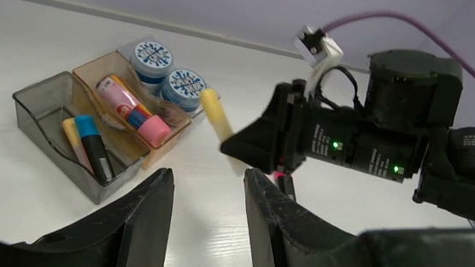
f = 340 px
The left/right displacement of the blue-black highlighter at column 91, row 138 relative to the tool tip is 16.2cm left.
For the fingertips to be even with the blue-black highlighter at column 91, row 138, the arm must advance 19.4cm.
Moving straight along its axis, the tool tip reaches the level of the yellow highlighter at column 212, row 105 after 21.0cm.
